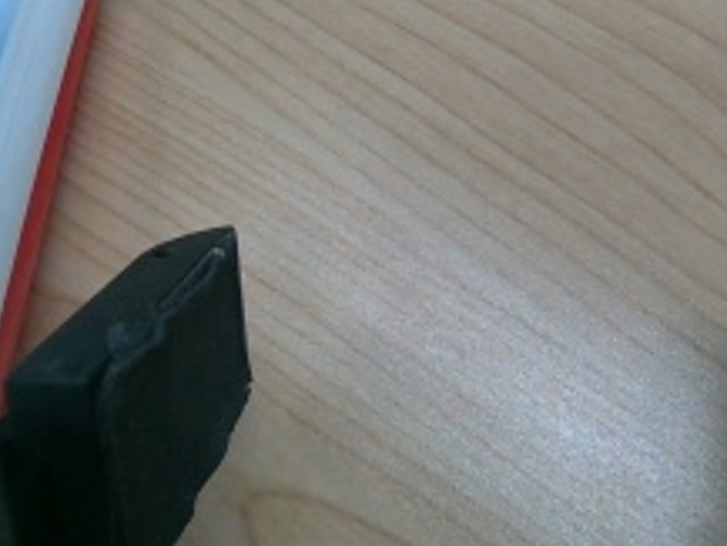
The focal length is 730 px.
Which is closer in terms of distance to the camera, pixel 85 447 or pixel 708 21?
pixel 85 447

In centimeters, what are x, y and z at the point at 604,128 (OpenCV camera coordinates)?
(4.5, -2.7, 13.1)

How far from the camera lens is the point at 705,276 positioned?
11.6cm

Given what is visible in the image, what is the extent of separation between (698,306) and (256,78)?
9.4 centimetres

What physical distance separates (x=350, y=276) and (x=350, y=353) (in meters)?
0.01

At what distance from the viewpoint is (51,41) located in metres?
0.13

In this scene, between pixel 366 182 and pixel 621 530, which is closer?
pixel 621 530

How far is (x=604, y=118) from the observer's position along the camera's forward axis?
132 millimetres

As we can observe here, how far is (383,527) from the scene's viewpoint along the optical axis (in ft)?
0.35

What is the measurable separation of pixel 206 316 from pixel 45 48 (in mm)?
75

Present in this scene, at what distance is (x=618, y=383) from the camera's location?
111 millimetres

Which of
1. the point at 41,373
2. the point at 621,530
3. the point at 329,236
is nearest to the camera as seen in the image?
the point at 41,373

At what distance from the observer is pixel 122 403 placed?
2.58 inches

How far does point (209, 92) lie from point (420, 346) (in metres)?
0.07

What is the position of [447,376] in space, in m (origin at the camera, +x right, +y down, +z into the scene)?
(0.014, 0.016, 0.115)

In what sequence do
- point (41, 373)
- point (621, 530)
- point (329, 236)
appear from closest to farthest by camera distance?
point (41, 373) → point (621, 530) → point (329, 236)

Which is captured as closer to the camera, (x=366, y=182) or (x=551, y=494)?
(x=551, y=494)

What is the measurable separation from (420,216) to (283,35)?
53 millimetres

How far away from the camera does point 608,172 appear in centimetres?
12.7

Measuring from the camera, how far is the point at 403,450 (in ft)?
0.37

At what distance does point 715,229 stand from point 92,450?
0.333ft

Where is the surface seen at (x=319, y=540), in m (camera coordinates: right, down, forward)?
(-0.006, 0.038, 0.108)

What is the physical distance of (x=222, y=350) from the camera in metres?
0.09
